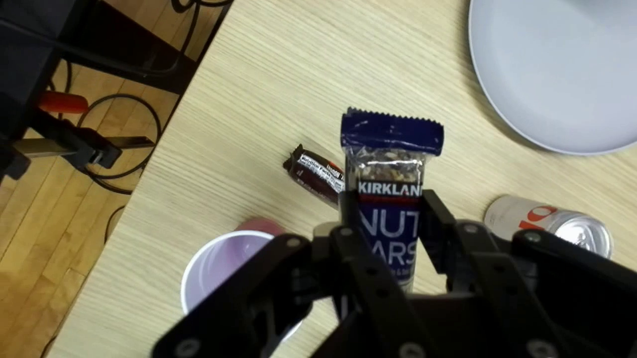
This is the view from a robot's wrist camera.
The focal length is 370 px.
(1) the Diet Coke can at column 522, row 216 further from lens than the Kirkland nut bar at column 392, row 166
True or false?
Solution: True.
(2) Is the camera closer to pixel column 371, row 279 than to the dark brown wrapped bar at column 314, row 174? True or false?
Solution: True.
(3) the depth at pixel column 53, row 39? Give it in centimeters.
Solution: ~26.8 centimeters.
